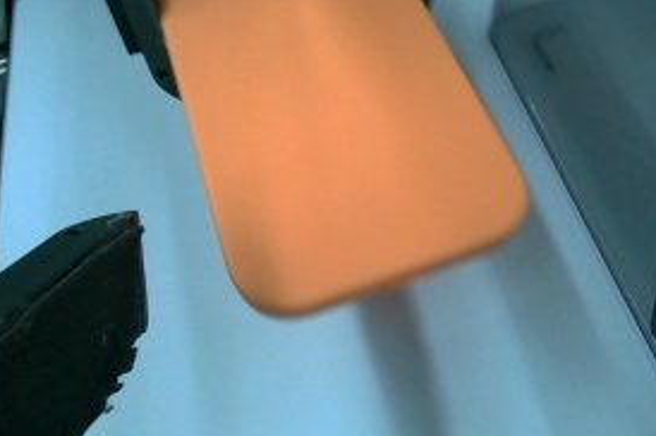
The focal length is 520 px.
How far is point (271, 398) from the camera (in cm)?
17.7
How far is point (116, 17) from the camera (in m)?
0.155
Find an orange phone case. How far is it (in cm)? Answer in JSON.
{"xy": [367, 190], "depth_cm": 12.4}
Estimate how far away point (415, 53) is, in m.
0.144
